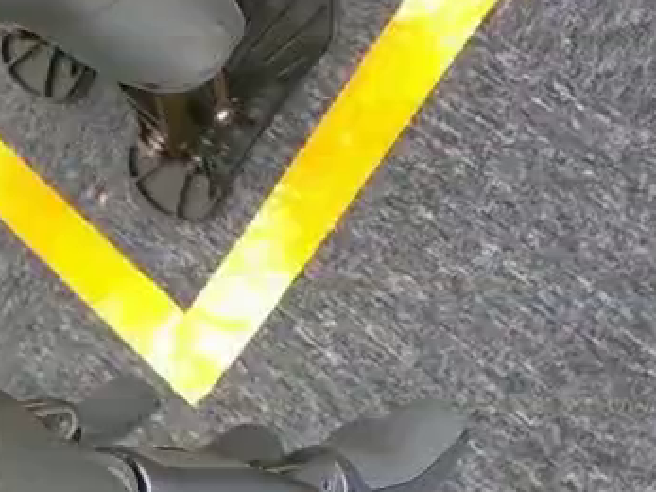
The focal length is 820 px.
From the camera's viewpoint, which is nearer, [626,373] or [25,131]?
[626,373]

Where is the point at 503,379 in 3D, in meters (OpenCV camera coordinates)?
(0.132, 0.102, 0.648)

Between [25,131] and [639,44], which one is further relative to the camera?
[25,131]

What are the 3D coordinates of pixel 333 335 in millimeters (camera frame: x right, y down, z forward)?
(2, 74, 689)

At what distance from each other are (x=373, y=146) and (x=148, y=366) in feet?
0.936

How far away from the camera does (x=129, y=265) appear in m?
0.749

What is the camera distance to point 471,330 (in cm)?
65.5

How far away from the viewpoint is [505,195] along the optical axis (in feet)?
2.122

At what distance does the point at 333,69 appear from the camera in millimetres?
688

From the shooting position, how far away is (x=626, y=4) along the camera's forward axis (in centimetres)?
62.0

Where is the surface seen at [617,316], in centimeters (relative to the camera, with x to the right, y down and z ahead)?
(20.9, 5.1, 62.3)

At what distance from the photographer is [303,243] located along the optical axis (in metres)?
0.696

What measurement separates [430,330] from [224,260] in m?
0.189

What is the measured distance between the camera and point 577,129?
631mm

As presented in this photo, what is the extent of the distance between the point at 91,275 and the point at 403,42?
357 millimetres

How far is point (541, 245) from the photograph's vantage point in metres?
0.639

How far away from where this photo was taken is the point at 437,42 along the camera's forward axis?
66.3 cm

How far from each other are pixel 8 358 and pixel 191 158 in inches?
11.33

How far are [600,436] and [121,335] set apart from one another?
0.414 metres

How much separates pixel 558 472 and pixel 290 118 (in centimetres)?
35.1
